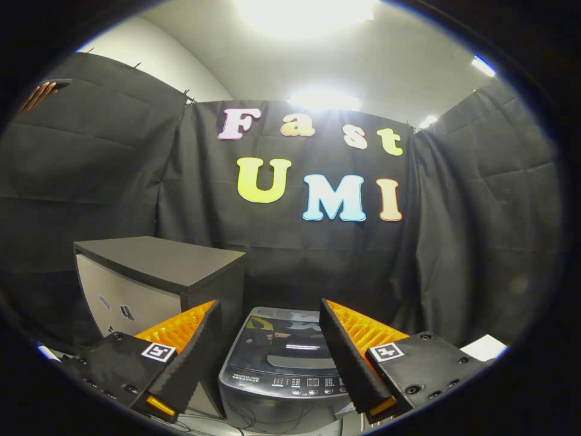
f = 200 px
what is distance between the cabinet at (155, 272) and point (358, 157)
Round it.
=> ~125 centimeters
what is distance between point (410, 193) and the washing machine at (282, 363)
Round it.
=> ~129 centimeters
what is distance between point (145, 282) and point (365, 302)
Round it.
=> ~116 centimeters
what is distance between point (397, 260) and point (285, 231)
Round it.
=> ~75 centimeters
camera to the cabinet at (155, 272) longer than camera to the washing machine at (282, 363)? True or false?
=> false
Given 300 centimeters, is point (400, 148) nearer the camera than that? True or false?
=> true
